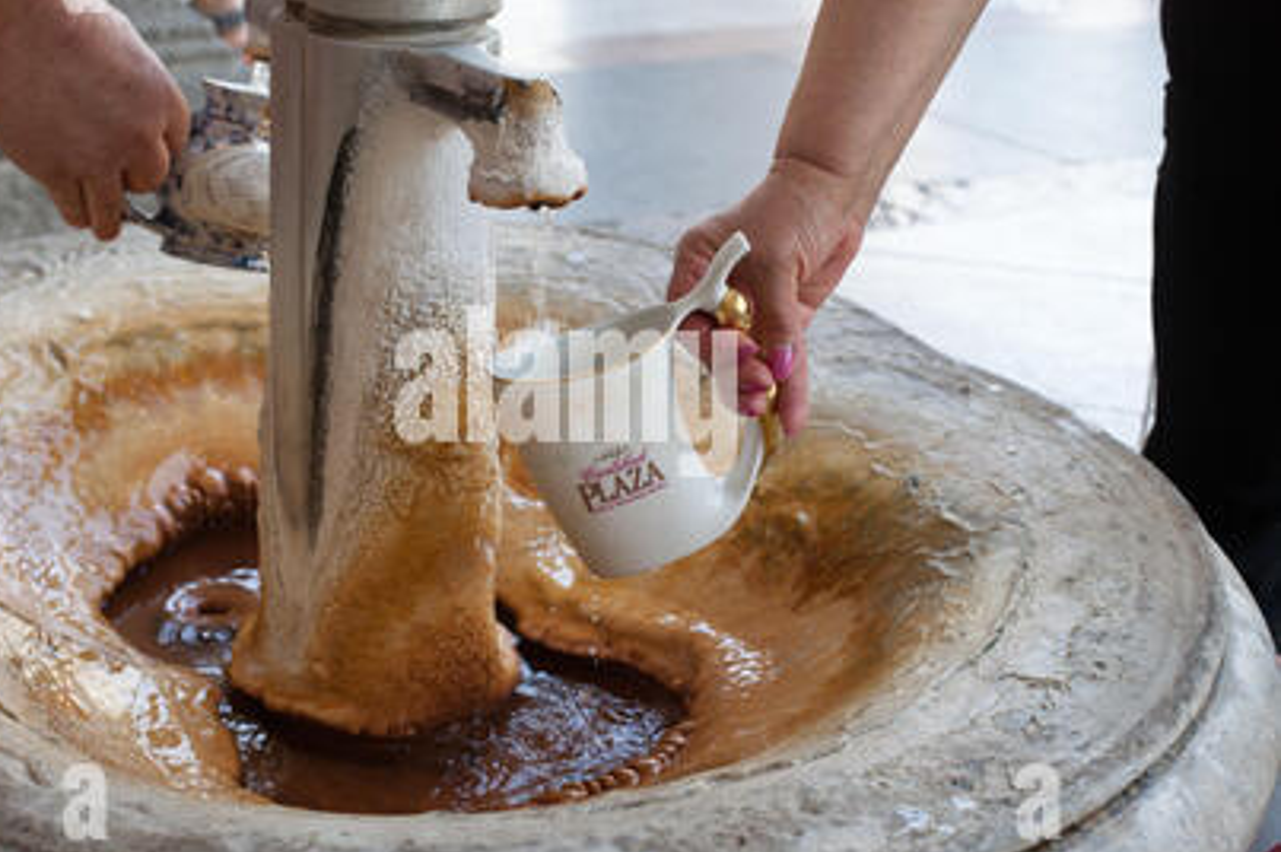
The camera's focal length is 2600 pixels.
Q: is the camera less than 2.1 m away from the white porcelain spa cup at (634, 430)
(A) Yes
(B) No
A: (A)
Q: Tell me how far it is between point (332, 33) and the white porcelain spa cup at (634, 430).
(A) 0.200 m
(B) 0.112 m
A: (A)
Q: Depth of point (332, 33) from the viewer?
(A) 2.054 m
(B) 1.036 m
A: (B)
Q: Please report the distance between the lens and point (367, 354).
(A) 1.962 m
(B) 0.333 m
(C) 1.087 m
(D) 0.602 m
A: (C)
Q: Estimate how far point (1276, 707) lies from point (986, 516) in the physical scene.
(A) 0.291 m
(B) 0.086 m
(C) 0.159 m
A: (C)
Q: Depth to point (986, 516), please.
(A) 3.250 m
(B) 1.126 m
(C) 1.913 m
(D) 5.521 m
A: (B)
